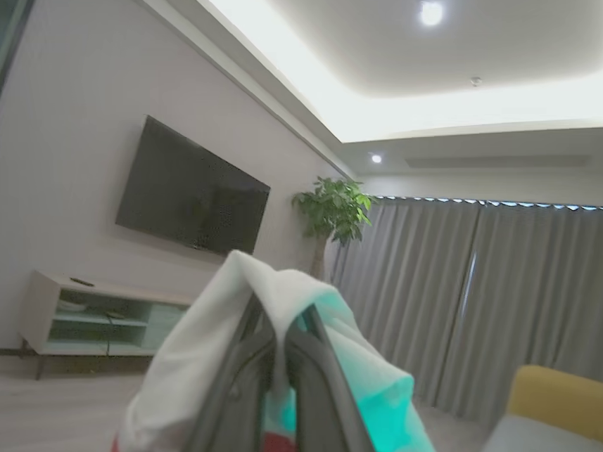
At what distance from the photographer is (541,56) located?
7.761 ft

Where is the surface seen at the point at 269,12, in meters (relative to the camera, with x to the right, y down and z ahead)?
(-0.229, -1.511, 2.585)

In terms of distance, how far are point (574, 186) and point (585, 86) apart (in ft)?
3.259

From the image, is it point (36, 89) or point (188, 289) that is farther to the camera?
point (188, 289)

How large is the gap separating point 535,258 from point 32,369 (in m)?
3.843

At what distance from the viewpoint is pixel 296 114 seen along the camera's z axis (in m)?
3.335

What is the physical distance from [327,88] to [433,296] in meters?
2.260

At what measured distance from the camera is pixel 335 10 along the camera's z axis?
8.040 ft

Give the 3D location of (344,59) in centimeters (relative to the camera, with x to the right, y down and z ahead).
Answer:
(33.3, -131.5, 291.0)

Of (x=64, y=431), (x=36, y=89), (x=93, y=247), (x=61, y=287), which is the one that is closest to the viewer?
(x=64, y=431)

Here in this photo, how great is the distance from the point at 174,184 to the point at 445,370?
293.1cm

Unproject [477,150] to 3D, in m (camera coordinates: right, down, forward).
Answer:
(1.540, -0.660, 3.225)

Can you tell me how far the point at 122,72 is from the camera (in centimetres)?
216.4

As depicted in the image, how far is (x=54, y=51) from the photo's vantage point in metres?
1.871

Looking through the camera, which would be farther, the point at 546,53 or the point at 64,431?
the point at 546,53

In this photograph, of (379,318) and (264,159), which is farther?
(379,318)

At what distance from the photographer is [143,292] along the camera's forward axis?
2.052 metres

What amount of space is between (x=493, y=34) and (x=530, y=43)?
228 millimetres

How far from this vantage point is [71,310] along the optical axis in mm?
1722

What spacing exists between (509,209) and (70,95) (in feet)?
11.980

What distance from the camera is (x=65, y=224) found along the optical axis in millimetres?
1924

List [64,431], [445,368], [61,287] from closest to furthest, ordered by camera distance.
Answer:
[64,431]
[61,287]
[445,368]

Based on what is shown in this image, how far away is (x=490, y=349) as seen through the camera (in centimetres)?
312.8
